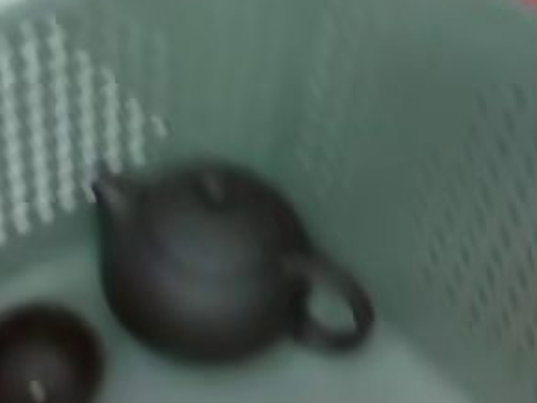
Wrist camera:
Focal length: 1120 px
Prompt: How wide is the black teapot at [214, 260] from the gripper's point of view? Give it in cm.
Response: Approx. 8.4 cm.

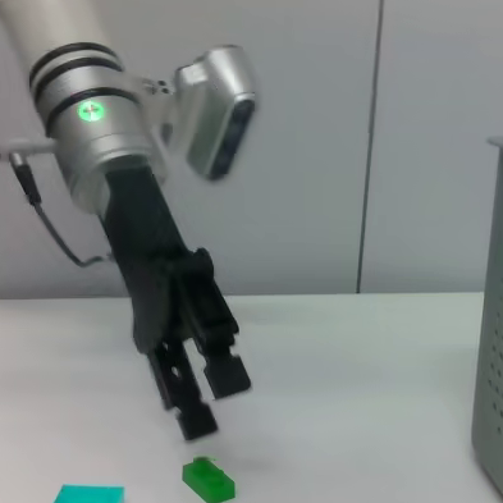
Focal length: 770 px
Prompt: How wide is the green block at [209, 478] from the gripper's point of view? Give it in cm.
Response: Approx. 2.0 cm.

